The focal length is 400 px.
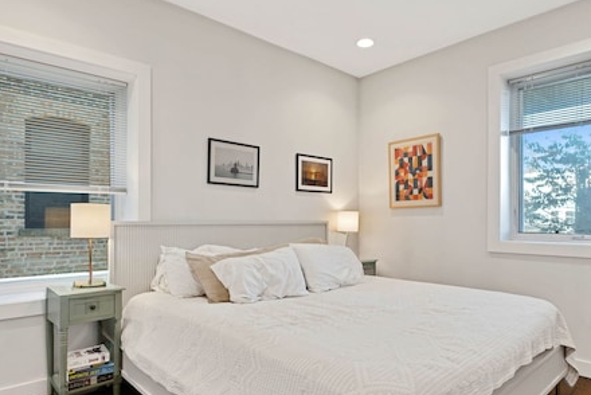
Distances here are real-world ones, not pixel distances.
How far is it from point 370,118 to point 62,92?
294cm

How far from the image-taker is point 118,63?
291cm

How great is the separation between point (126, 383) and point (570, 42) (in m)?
4.04

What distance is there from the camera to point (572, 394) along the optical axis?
257 cm

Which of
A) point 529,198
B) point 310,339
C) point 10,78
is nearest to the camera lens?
point 310,339

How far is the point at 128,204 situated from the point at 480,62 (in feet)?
10.4

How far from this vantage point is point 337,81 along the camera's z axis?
4432 mm

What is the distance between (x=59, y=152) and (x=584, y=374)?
4083mm

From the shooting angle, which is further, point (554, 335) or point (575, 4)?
point (575, 4)

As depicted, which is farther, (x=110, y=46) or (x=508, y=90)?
(x=508, y=90)

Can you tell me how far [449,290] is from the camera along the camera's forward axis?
2.71m

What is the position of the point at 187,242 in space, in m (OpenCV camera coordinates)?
(-0.84, 0.36, 3.18)

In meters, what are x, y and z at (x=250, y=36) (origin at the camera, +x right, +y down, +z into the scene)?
(-0.39, -1.41, 3.66)

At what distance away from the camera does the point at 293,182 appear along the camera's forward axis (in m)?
3.96

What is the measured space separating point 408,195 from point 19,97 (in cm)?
329

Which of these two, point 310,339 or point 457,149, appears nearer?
point 310,339

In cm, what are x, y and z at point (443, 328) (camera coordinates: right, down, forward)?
(69, 61, 183)

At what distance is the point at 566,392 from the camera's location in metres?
2.59

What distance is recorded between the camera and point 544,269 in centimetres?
311

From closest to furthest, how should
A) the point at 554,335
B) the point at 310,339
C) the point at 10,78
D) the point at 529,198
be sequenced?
the point at 310,339 → the point at 554,335 → the point at 10,78 → the point at 529,198

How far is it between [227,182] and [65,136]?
1209 millimetres

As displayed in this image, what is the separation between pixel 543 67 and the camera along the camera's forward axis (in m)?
3.27

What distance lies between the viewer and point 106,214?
8.48 ft
